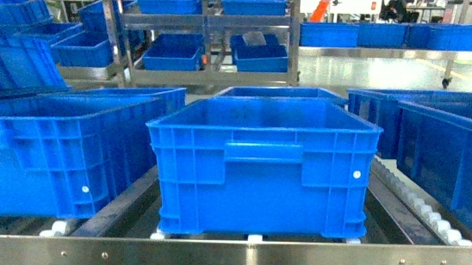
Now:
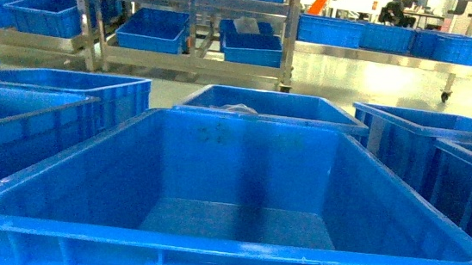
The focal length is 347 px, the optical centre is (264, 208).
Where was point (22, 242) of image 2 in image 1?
[176, 134]
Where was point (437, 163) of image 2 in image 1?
[401, 119]
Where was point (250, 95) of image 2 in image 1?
[263, 91]
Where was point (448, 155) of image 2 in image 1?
[407, 111]
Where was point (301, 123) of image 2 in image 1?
[300, 99]
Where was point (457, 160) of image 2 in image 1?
[411, 112]
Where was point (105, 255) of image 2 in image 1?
[209, 138]
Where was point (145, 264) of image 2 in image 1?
[226, 139]
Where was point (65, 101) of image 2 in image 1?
[139, 102]
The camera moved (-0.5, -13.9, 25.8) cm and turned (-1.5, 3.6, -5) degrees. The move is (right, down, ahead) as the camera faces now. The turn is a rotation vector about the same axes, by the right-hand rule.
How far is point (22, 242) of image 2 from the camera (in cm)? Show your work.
Match in image 1: (176, 134)
Lens distortion: small
Corrected for the turn = (176, 134) rotated by (1.5, -3.6, 5) degrees = (159, 115)
Disparity in x = 159 - 22 = 137 px
Pixels from centre = 159 - 264 = -105 px
Depth = (focal length * move right - pixels from centre * move ahead) / disparity = (347 * (-0.5) - (-105) * 25.8) / 137 = (-173.5 - (-2709)) / 137 = 2535.5 / 137 = 18.5 cm
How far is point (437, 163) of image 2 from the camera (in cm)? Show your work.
Match in image 1: (401, 119)
Lens distortion: small
Corrected for the turn = (401, 119) rotated by (1.5, -3.6, 5) degrees = (385, 123)
Disparity in x = 385 - 437 = -52 px
Pixels from centre = 385 - 264 = 121 px
Depth = (focal length * move right - pixels from centre * move ahead) / disparity = (347 * (-0.5) - 121 * 25.8) / (-52) = (-173.5 - 3121.8) / (-52) = -3295.3 / (-52) = 63.4 cm
